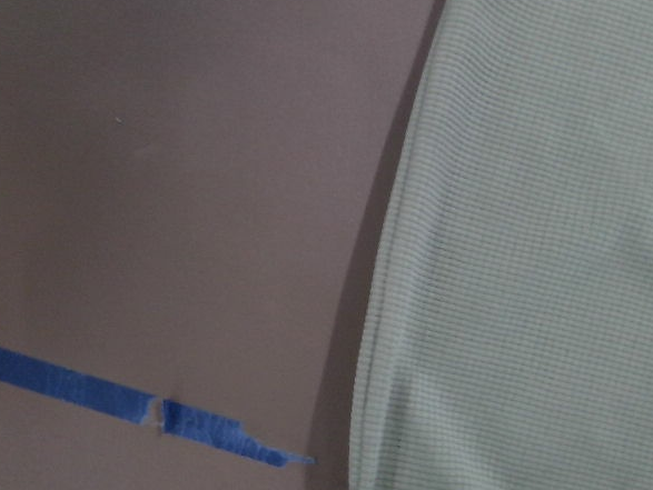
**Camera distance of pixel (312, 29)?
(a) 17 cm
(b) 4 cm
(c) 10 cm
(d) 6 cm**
(a)

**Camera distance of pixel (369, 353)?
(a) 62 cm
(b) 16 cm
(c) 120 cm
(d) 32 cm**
(b)

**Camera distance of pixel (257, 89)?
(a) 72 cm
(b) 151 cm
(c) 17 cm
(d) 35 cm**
(c)

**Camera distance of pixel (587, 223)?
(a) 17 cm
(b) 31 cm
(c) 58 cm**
(a)

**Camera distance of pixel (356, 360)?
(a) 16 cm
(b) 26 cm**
(a)

